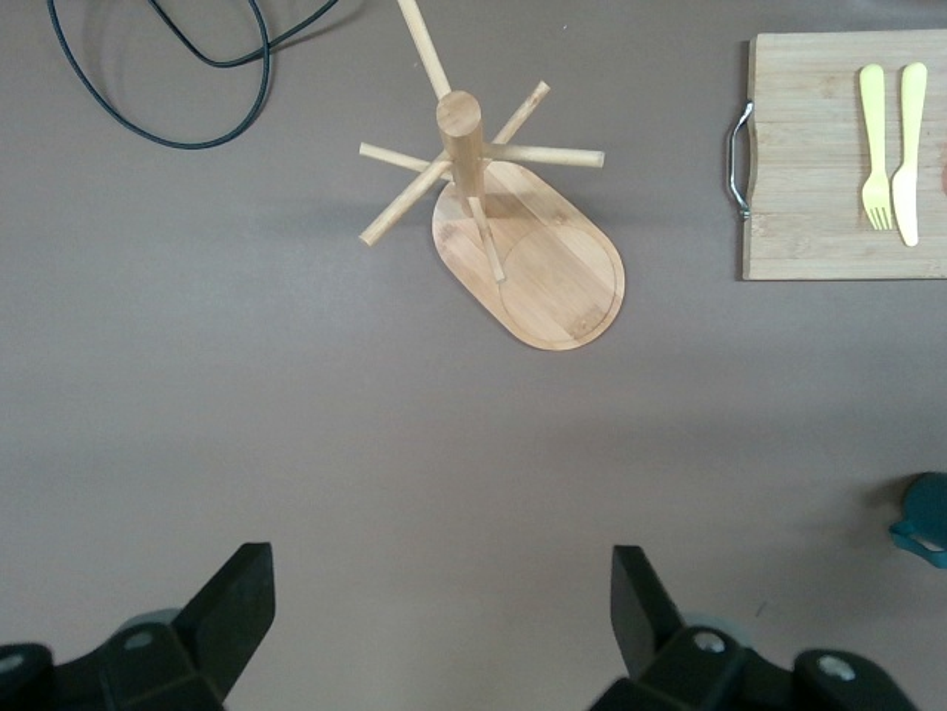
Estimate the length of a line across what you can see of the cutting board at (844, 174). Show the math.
True size: about 23.8 cm
Endpoints: (844, 33), (844, 279)
Apparent size = 279 - 33 = 246 px
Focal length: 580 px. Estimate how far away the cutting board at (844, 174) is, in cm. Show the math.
Distance from the camera = focal length * true size / apparent size = 580 * 23.8 / 246 = 56.1 cm
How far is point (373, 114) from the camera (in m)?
0.587
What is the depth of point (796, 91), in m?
0.562
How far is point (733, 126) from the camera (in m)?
0.581
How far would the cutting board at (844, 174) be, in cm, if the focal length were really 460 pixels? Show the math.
Distance from the camera = focal length * true size / apparent size = 460 * 23.8 / 246 = 44.5 cm
